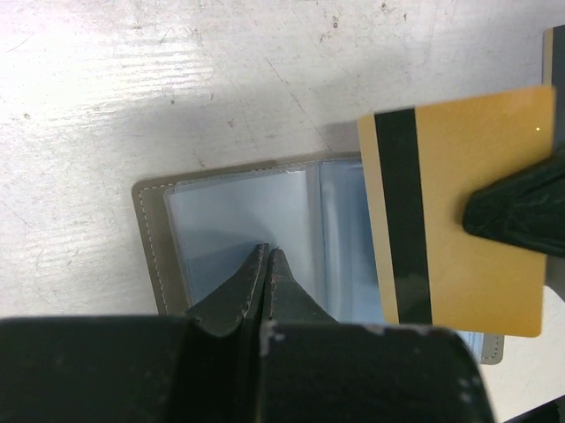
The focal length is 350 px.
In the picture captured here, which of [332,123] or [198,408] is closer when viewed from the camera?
[198,408]

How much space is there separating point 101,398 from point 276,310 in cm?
5.5

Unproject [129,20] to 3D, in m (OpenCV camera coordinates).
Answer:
(-0.052, -0.067, 0.118)

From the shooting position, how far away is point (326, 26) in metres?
0.140

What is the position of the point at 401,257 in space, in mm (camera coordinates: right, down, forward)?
(43, 15, 125)

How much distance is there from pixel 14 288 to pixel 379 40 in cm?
17.6

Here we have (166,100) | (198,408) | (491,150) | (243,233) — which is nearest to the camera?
(198,408)

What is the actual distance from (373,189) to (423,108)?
0.100 ft

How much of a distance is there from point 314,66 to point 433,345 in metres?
0.133

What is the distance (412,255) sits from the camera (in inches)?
4.84

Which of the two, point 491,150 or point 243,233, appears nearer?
point 491,150

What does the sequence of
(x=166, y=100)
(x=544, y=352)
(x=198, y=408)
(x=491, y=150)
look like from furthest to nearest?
(x=544, y=352) > (x=166, y=100) > (x=491, y=150) > (x=198, y=408)

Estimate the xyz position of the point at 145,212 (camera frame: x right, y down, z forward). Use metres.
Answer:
(-0.053, -0.001, 0.136)

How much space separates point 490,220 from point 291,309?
67 millimetres

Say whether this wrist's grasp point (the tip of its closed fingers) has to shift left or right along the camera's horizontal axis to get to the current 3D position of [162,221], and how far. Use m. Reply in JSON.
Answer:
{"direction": "left", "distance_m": 0.042}

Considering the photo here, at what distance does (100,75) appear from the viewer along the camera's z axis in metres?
0.120

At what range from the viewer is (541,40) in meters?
0.175

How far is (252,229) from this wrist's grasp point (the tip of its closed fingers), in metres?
0.013

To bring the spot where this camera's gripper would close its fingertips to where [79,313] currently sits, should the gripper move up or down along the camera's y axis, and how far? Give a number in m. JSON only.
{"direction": "down", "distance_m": 0.022}

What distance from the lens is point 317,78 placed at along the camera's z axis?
0.473 feet

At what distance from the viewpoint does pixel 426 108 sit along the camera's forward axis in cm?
10.5

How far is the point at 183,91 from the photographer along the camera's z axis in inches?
5.09

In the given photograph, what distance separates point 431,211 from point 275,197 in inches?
2.47

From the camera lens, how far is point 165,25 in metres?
0.122

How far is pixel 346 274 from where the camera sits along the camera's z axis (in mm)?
165

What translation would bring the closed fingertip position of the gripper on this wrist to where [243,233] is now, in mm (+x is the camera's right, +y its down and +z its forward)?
(-11, -10, 0)
